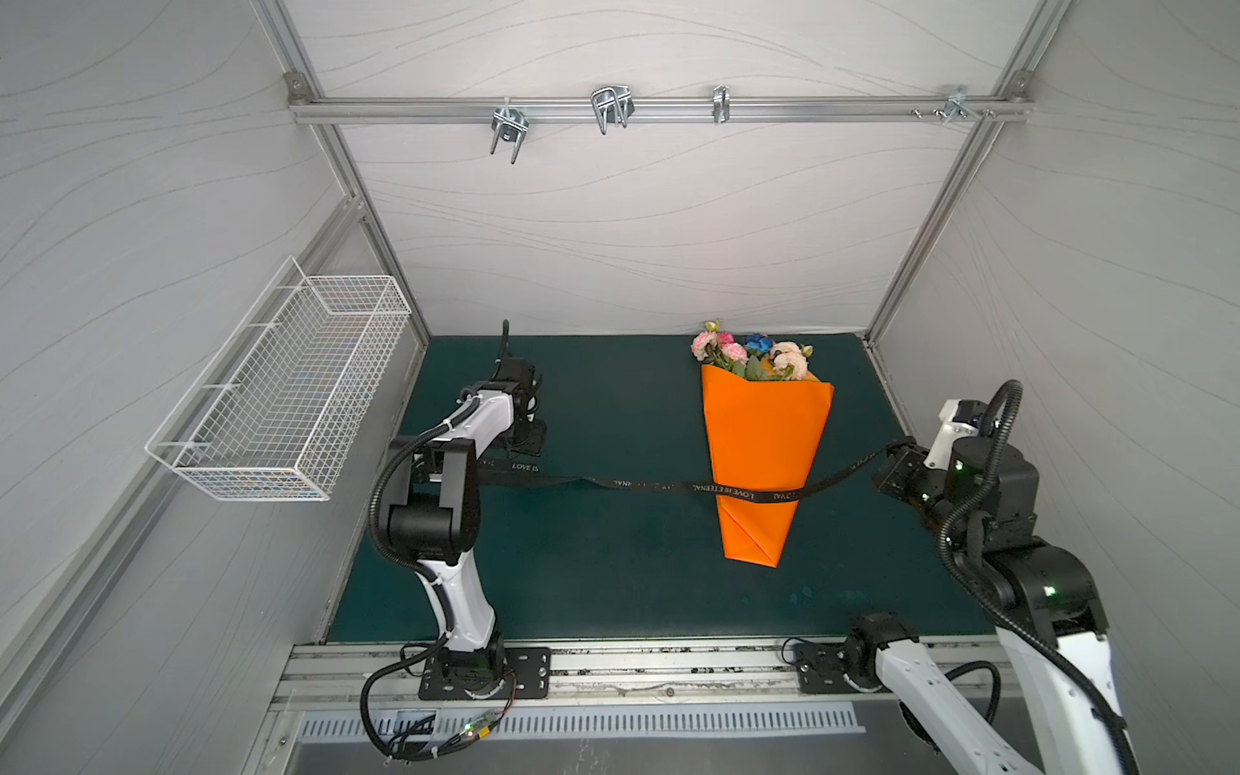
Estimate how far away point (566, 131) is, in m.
0.87
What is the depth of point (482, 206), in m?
0.99
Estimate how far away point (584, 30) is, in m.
0.75
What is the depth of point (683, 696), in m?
0.74
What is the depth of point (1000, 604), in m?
0.42
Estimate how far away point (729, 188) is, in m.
0.96
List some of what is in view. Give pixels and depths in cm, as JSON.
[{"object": "pink fake flower spray", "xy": [702, 345], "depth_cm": 116.9}, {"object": "blue fake rose", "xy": [763, 343], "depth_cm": 117.0}, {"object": "peach fake flower spray", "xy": [788, 361], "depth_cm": 112.2}, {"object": "white wire basket", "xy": [280, 412], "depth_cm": 69.6}, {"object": "small metal bracket", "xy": [721, 106], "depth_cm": 79.9}, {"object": "aluminium top crossbar", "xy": [305, 111], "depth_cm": 78.8}]
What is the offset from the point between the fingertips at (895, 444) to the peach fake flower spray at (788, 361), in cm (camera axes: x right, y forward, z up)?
-0.1, 45.7, 13.6
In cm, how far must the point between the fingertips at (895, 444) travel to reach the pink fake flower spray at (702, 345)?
56.9
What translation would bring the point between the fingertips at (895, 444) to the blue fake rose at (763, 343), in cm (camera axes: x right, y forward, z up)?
-4.6, 50.5, 18.1
